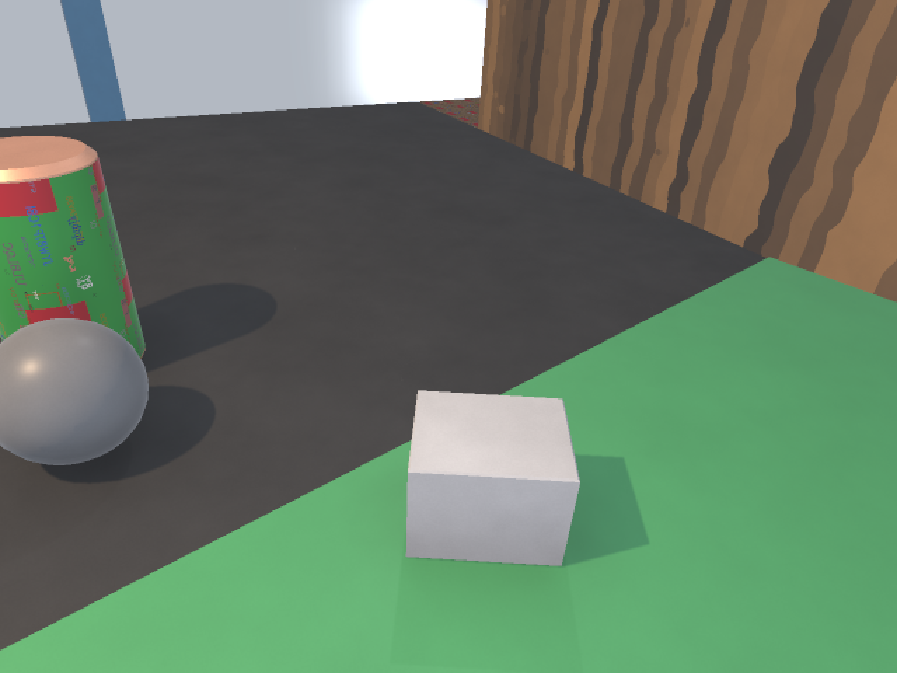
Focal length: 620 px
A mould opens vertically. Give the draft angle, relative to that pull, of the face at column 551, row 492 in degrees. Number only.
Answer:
0
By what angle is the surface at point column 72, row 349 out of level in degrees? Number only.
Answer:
30
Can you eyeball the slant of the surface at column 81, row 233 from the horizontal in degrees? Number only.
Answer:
90
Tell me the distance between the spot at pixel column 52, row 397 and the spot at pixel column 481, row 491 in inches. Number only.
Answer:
7.0
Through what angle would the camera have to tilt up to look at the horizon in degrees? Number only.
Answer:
32
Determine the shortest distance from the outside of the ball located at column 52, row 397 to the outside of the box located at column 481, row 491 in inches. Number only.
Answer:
5.0
